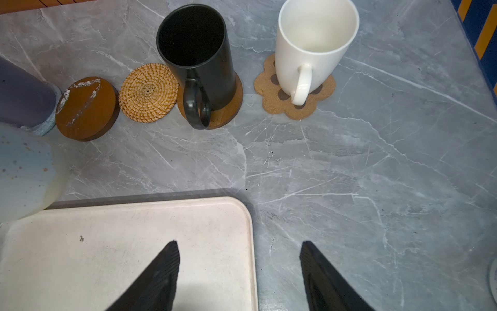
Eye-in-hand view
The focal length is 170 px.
**which way from the plain brown coaster at (228, 107) is the gripper in the image, left or right?
(a) left (b) right**
(b) right

**Which way, left or right, should the grey-white woven coaster at (49, 121) be dragged across the image to reach the tan rattan coaster at (148, 92)?
(a) left (b) right**
(b) right

**Of the glossy brown coaster at (86, 107) and the cream-white cup at (314, 46), which is farther away from the fingertips on the gripper?
(a) the cream-white cup (b) the glossy brown coaster**
(b) the glossy brown coaster

